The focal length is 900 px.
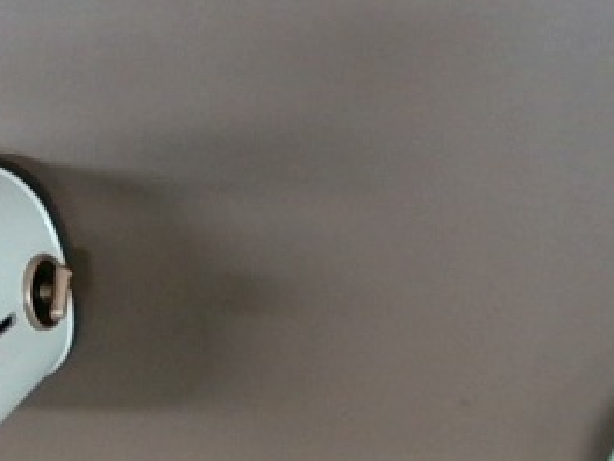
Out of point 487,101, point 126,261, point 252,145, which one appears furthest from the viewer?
point 126,261

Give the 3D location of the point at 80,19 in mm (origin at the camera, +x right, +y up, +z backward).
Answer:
(-116, 108, -446)

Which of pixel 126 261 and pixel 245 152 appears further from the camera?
pixel 126 261

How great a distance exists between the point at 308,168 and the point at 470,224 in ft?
0.276

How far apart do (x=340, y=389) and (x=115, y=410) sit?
0.138 metres

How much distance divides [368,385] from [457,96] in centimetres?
16.3

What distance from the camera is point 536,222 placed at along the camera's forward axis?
43.8 centimetres

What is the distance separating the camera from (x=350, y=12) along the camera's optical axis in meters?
0.419

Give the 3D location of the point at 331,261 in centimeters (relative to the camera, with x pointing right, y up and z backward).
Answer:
(1.2, -1.6, -46.7)

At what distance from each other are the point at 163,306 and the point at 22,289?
8.5 centimetres

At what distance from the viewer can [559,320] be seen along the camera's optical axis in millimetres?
454

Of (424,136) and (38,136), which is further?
(38,136)

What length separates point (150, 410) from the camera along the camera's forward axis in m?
0.524

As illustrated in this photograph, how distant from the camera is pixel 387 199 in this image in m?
0.449

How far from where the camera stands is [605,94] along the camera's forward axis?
0.411m

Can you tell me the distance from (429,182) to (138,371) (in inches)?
7.95

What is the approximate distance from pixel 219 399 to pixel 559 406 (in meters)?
0.181

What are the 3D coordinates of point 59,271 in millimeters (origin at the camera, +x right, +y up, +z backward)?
(-128, -21, -458)

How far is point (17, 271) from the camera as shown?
1.437 feet

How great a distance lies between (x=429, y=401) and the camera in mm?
485

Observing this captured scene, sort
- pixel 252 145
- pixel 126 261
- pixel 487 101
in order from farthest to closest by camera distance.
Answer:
pixel 126 261 > pixel 252 145 > pixel 487 101

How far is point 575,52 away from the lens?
16.00 inches

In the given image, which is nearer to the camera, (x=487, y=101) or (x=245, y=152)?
(x=487, y=101)
